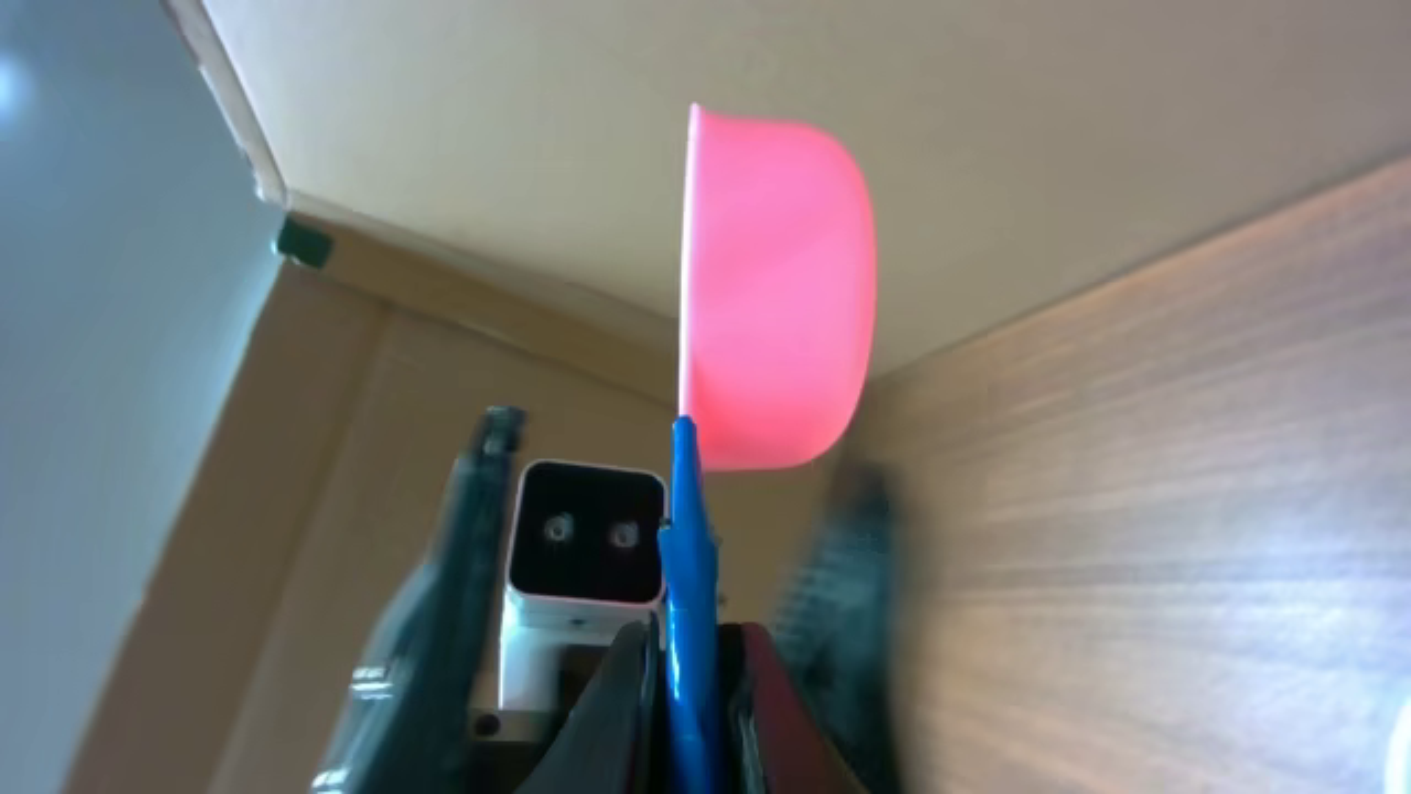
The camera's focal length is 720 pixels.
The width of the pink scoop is 34 mm.
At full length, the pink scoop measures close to 63 mm.
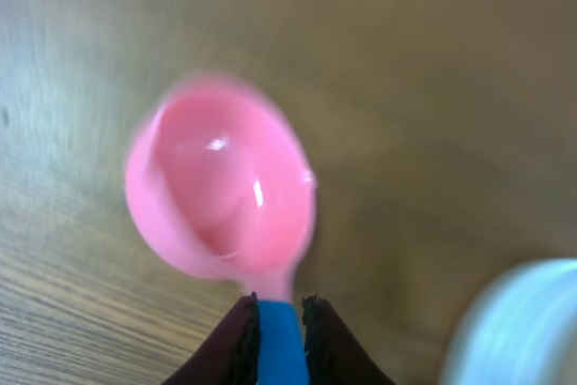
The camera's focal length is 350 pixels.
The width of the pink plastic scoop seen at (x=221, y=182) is 89 mm.
